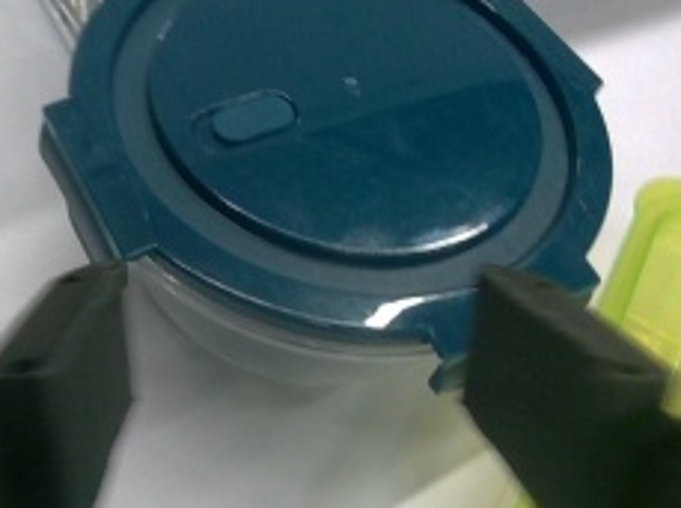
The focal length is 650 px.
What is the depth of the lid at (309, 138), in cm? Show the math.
Real span ≈ 14.0 cm
Edges: (73, 93), (605, 196)
Span in the image = √((605 - 73)² + (196 - 93)²) = 542 px
Distance = focal length · real span / span in the image = 650 · 14.0 / 542 = 16.8 cm
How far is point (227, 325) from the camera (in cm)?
15.2
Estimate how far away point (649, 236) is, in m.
0.189
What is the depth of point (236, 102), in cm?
16.6
